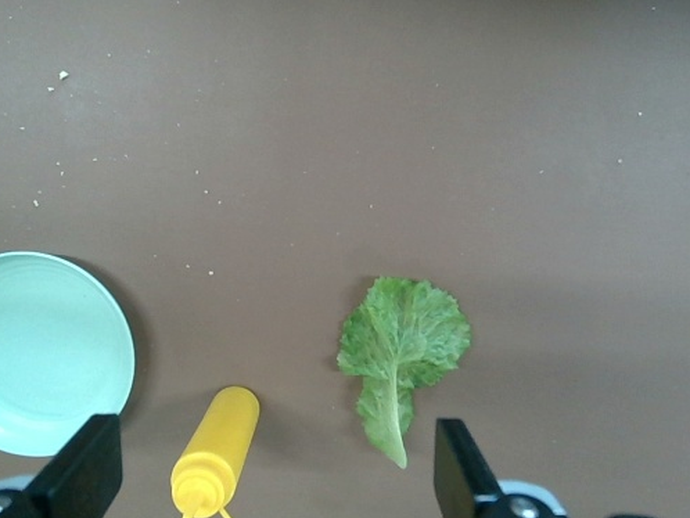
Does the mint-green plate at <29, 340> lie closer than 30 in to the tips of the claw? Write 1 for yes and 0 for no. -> 1
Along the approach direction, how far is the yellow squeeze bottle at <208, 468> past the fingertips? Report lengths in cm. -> approximately 19.9 cm
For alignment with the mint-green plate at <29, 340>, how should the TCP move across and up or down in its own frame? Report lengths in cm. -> left by 26.7 cm; down by 8.3 cm
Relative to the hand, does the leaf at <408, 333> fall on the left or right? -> right
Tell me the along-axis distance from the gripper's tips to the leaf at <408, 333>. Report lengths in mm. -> approximately 323 mm
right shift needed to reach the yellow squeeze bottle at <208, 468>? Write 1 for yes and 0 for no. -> 0
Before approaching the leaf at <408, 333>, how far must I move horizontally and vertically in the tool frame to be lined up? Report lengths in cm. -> right by 9.7 cm; down by 6.8 cm
